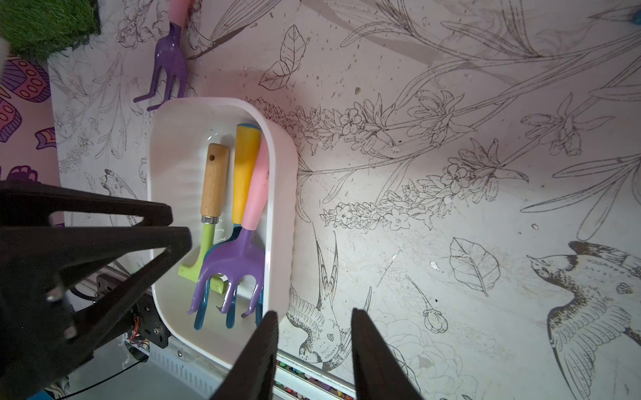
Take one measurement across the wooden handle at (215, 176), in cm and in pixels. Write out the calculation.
Actual size ≈ 8.0 cm
Endpoints: (211, 216), (219, 144)
Size in the image = √((219 - 211)² + (216 - 144)²) = 72 px
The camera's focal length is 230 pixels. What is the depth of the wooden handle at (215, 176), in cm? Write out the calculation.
Depth = focal length × actual size / size in the image = 230 × 8.0 / 72 = 25.6 cm
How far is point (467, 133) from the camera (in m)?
0.180
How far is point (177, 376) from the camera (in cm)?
37.7
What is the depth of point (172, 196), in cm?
27.0
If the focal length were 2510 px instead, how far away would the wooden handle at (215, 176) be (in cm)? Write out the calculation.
Depth = focal length × actual size / size in the image = 2510 × 8.0 / 72 = 278.9 cm
